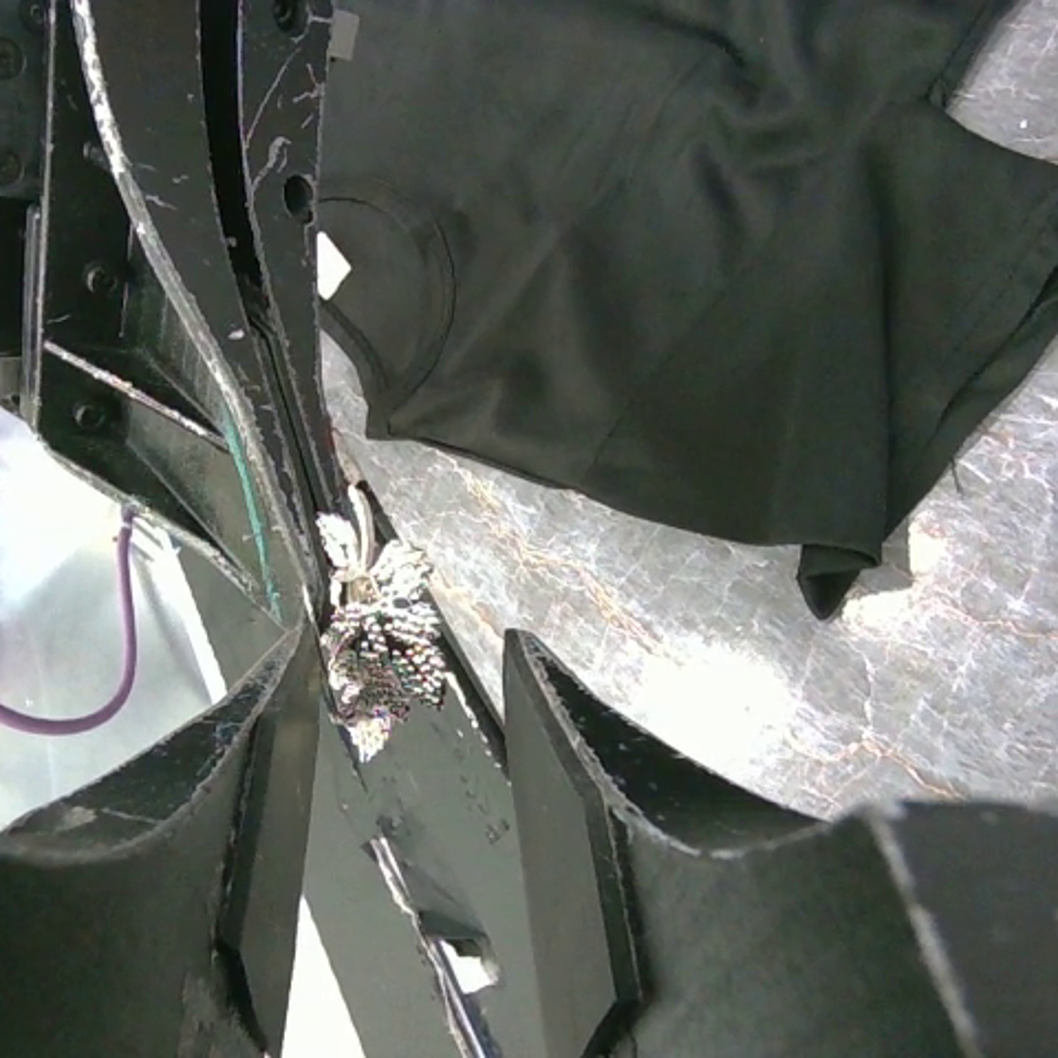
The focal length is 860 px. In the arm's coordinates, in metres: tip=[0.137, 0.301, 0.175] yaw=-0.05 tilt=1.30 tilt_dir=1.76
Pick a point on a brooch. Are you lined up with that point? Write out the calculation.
Brooch: pixel (378, 629)
Going straight down, the gripper lands at: (412, 651)
Error right in the picture ≈ -0.002 m
Error up in the picture ≈ 0.004 m
Picture right, in the arm's axes = (cos(yaw), sin(yaw)) = (cos(-0.05), sin(-0.05)) = (0.999, -0.050)
Picture up, in the arm's axes = (-sin(yaw), cos(yaw)) = (0.050, 0.999)
Move = error right × picture right + error up × picture up = -0.002 × (0.999, -0.050) + 0.004 × (0.050, 0.999) = (-0.002, 0.004) m
New position = tip + move = (0.137, 0.301) + (-0.002, 0.004) = (0.135, 0.305) m
Distance to move = √((-0.002)² + 0.004²) = 0.004 m
Lined up (within 0.02 m)? 0.004 < 0.02, so yes
